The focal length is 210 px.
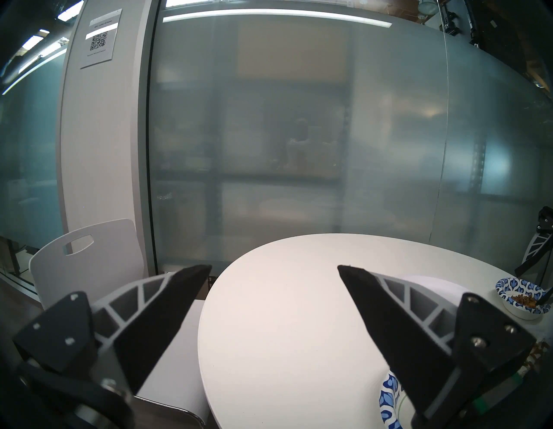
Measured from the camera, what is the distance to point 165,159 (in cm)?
90.3

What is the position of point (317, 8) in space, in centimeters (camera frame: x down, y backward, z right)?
(-86.6, -74.0, 17.6)

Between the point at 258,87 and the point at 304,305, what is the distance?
2.701ft

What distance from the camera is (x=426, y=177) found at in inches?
34.66

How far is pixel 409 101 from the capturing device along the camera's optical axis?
811 millimetres

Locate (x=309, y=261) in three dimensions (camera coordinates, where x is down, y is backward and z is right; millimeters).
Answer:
(139, -603, 98)

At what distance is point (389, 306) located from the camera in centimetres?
7.0

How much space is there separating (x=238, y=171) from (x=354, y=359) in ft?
2.592

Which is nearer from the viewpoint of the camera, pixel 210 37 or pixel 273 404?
pixel 273 404

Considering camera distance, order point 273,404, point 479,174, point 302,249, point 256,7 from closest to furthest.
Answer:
point 273,404 → point 302,249 → point 256,7 → point 479,174

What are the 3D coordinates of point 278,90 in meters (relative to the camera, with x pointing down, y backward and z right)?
(-0.502, -0.828, 0.014)

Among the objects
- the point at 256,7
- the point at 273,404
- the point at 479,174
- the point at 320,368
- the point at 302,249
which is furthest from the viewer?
the point at 479,174

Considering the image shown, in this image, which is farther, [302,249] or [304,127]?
[304,127]

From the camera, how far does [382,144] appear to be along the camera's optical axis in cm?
85.9

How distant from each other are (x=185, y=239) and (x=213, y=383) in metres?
0.835

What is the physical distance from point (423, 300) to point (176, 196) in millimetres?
1018

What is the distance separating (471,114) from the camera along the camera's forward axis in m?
0.795

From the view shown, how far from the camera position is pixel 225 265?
3.330 feet

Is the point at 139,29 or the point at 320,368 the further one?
the point at 139,29

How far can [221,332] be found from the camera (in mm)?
328

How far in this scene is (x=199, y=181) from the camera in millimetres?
924

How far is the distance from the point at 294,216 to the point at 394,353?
2.892 ft

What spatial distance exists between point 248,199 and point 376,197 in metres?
0.566
